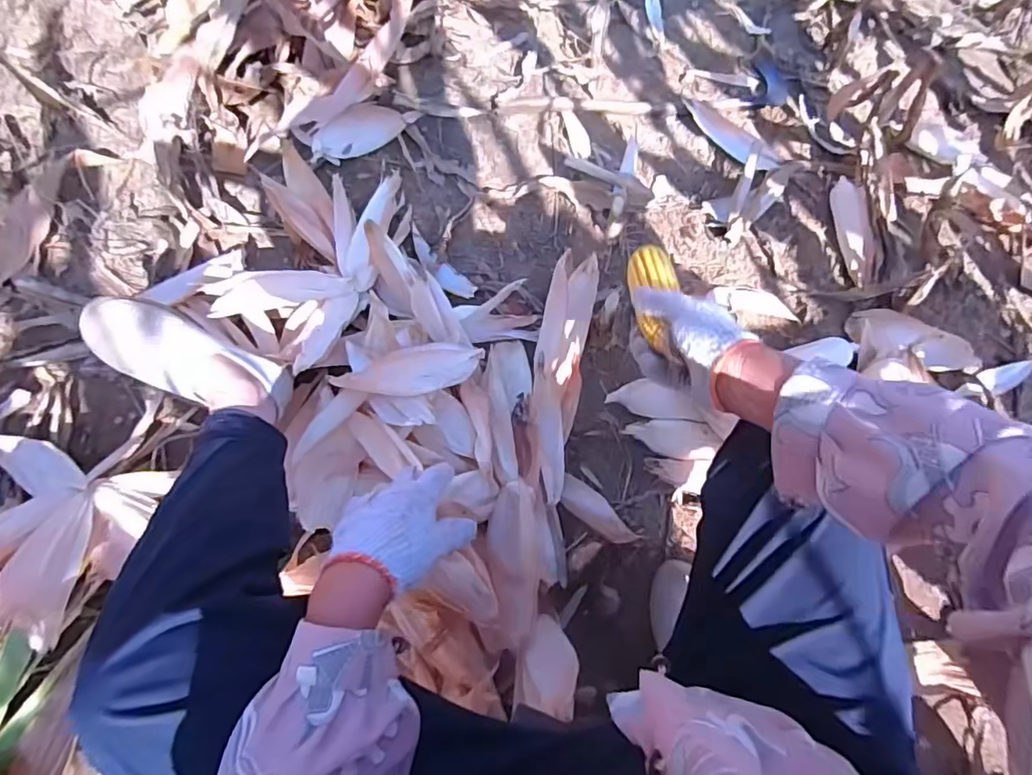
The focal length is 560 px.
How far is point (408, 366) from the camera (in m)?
0.740
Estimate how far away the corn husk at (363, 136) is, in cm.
105.0
